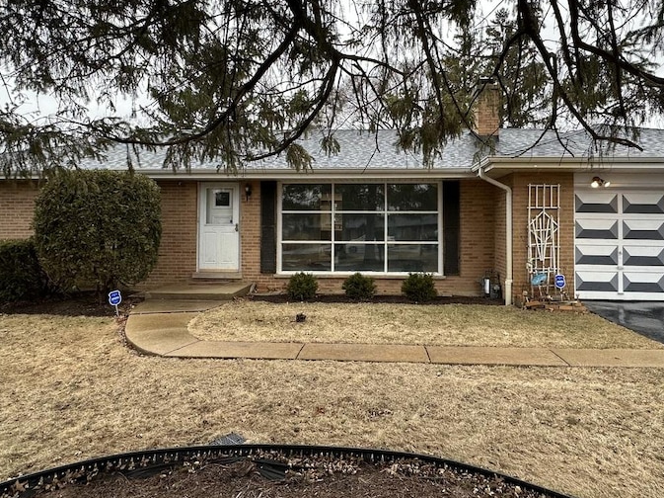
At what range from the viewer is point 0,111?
2.91 m

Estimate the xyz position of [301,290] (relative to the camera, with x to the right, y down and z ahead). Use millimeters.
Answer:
(-517, 729, 8156)

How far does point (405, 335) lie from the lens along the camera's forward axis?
5.75 m

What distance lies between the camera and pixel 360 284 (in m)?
8.19

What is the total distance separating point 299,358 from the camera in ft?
16.0

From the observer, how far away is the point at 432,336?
18.6ft

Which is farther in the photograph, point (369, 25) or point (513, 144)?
point (513, 144)

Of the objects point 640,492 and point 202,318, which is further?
point 202,318

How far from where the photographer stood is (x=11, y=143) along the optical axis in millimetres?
2957

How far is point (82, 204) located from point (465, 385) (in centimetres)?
612

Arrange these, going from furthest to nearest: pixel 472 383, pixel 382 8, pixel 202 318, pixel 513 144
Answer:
pixel 513 144 → pixel 202 318 → pixel 472 383 → pixel 382 8

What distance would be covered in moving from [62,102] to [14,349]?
12.4ft

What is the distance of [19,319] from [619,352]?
8.06 metres

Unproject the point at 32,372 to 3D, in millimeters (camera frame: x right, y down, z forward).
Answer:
(-2943, 1191, 4722)

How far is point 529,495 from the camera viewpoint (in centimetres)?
225

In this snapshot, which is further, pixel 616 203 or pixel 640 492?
pixel 616 203

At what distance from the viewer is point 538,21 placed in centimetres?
261

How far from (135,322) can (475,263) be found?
5.91m

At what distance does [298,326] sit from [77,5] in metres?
4.43

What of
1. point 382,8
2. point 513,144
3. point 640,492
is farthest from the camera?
point 513,144

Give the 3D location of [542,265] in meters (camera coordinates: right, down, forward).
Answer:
(3.60, 0.26, 7.34)

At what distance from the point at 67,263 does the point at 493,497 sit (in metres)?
6.88

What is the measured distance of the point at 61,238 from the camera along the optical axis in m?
7.00
